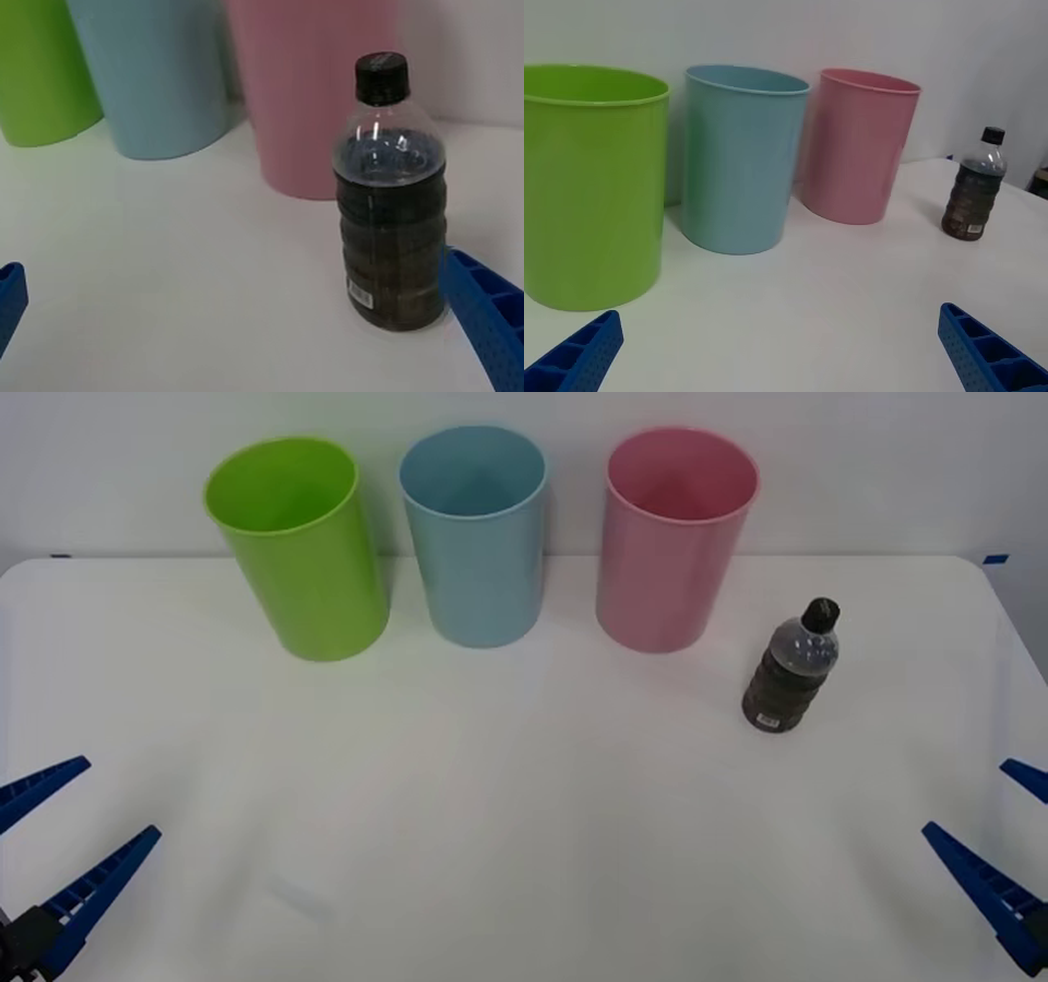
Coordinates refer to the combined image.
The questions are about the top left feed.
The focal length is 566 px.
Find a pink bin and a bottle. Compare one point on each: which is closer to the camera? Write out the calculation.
Pink bin: at (315, 53), depth ≈ 46.3 cm
Bottle: at (391, 216), depth ≈ 33.3 cm
Comparison: 33.3 < 46.3
Answer: bottle
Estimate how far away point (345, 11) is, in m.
0.45
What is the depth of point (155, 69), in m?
0.61
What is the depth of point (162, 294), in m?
0.45
